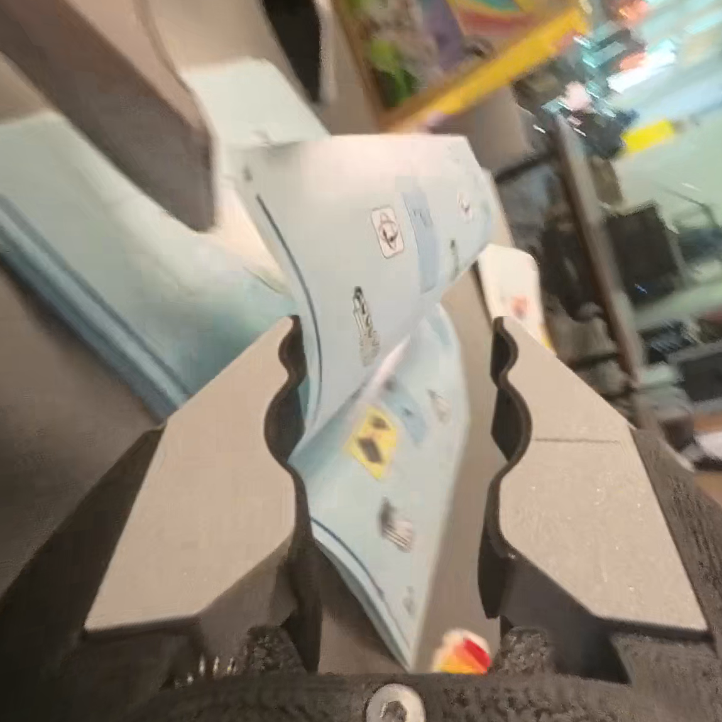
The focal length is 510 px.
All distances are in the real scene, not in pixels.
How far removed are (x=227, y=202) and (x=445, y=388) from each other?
0.498ft

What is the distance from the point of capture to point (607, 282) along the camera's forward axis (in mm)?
2055

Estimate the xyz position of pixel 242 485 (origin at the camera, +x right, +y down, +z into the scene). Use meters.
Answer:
(-0.019, 0.020, 0.083)

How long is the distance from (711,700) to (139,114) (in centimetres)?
11.8

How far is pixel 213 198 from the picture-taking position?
112 mm

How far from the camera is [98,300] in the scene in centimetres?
14.3

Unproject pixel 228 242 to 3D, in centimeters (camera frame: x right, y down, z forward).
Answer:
(-4.7, -4.2, 18.6)

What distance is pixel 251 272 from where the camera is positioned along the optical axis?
187 millimetres

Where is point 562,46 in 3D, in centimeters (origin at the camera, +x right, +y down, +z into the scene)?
(13.1, -20.3, 32.0)

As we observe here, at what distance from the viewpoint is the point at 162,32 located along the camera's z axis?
8.25 inches

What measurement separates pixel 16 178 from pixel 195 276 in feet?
0.166

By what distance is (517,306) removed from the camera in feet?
1.683

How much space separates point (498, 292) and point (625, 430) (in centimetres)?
39.7

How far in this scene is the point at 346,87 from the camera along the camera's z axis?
13.13 inches

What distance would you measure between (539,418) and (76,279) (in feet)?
0.406

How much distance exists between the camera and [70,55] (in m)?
0.082

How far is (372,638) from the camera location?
0.209 meters
